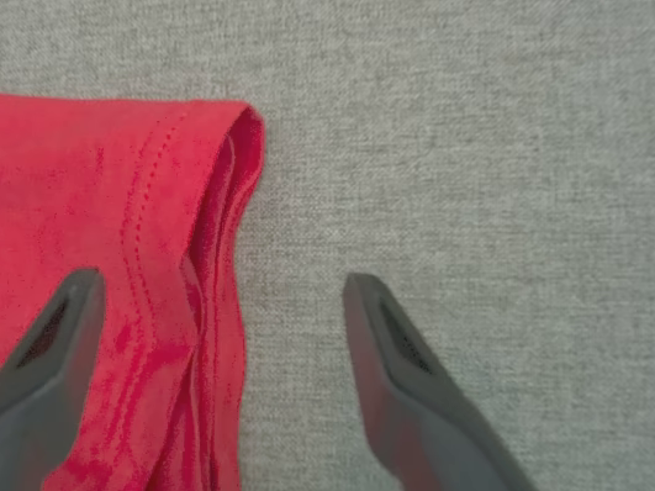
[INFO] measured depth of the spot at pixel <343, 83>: 0.151 m
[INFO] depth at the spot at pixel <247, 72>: 0.153 m
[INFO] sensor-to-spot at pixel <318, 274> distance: 0.148 m
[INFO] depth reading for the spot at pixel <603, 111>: 0.146 m
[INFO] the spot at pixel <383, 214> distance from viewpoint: 0.148 m
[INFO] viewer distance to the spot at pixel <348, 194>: 0.149 m
